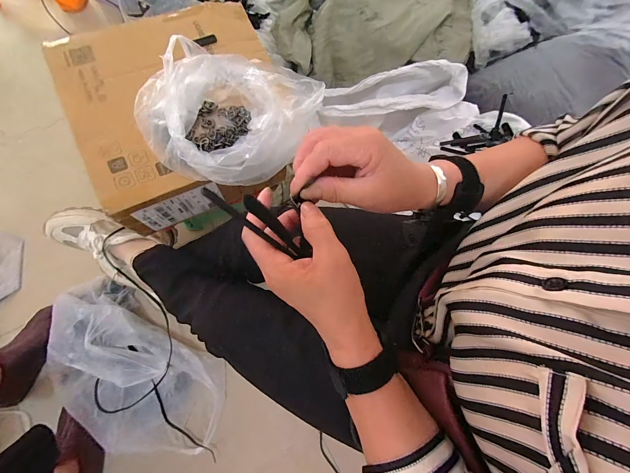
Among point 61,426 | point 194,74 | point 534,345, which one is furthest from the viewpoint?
point 61,426

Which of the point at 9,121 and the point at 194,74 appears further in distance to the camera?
the point at 9,121

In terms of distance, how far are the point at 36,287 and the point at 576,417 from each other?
1.08 meters

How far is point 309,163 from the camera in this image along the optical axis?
0.720ft

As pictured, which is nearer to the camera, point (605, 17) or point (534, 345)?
point (534, 345)

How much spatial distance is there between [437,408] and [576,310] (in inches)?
5.25

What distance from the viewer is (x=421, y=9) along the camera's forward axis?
0.69m

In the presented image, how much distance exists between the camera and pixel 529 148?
10.89 inches

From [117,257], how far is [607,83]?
135.6 centimetres

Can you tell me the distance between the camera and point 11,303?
710mm

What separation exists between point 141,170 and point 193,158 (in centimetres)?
12.9

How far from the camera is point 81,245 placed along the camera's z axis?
58.7 centimetres

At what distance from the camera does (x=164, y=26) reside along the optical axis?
527mm

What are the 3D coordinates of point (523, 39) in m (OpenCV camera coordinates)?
(0.667, -0.627, 0.864)

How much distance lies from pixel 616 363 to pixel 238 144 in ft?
1.46

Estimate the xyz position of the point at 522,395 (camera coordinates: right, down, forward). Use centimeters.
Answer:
(11.1, 8.5, 14.4)

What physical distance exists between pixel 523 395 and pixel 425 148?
0.76 m

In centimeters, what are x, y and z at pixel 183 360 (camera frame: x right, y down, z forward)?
(-29.8, 28.0, 61.4)

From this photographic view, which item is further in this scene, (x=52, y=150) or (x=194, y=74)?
(x=52, y=150)

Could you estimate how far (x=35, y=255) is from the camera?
0.75 metres

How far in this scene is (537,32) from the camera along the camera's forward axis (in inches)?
34.41

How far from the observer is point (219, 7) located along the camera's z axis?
1.828 feet

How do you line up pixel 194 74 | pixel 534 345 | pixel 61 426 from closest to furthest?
pixel 534 345 < pixel 194 74 < pixel 61 426
